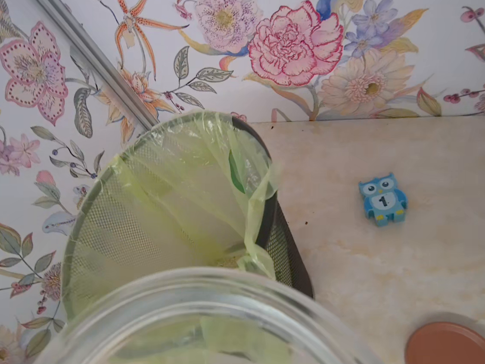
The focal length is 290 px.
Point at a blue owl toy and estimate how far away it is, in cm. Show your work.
Pixel: (384, 198)
Endpoints: (379, 178), (389, 220)
Apparent span = √((389 - 379)² + (220 - 178)²) = 43 px
Physical span ≈ 6.2 cm
Depth = focal length × physical span / apparent span = 290 × 6.2 / 43 = 41.8 cm
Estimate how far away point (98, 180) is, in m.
0.332
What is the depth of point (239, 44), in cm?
49.0
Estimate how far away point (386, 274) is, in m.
0.391
